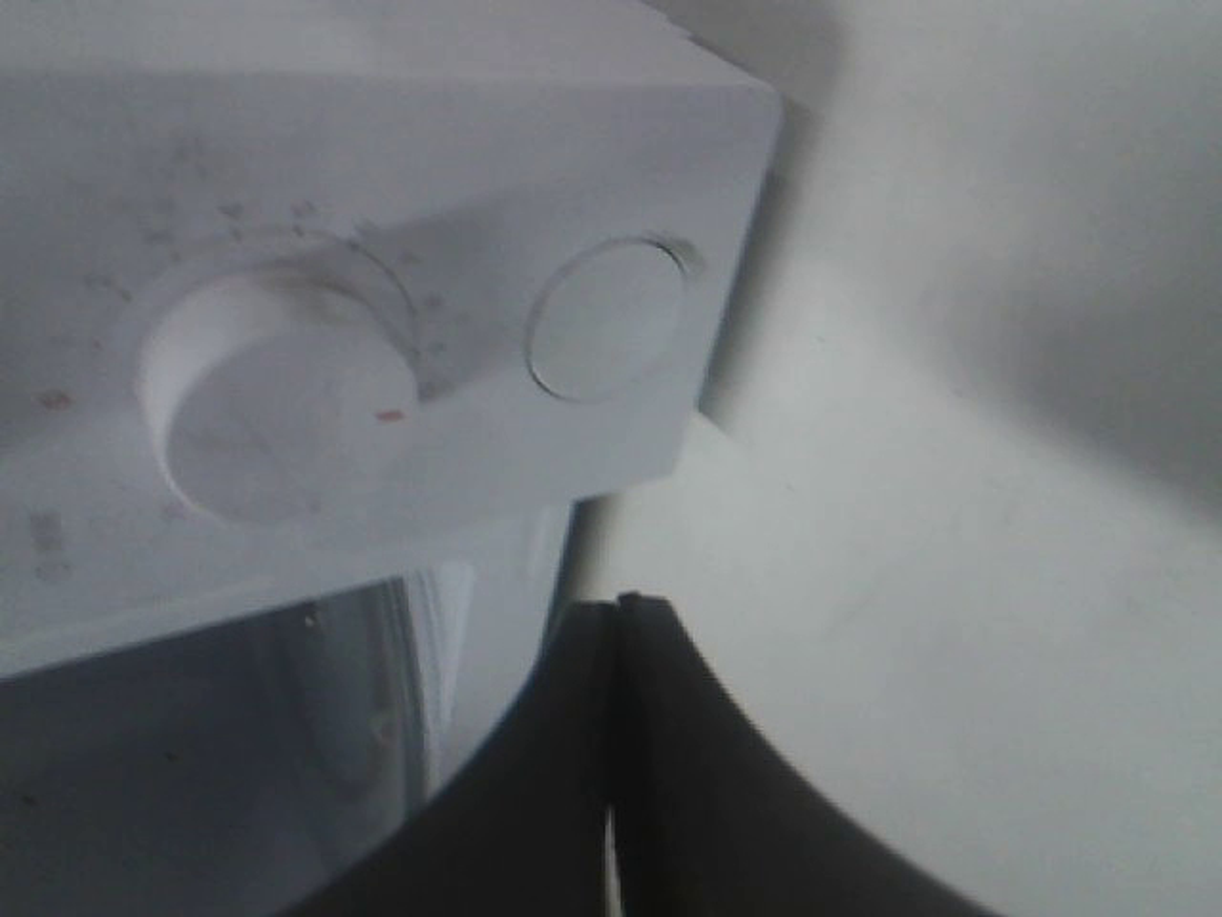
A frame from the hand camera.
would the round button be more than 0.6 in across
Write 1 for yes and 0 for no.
1
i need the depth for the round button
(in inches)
Its depth is about 7.1 in.
